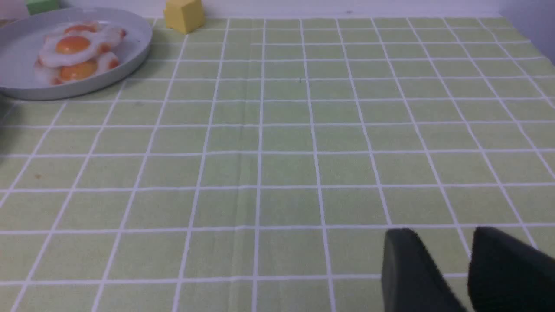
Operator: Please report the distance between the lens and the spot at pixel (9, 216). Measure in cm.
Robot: about 29.0 centimeters
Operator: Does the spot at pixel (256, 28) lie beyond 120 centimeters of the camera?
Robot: no
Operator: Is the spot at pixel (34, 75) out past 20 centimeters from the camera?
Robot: yes
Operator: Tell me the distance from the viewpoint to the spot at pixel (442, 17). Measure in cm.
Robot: about 53.7 centimeters
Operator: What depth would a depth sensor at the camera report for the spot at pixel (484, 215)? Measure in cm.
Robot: about 28.9 centimeters
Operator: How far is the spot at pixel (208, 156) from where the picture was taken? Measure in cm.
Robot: about 33.6 centimeters
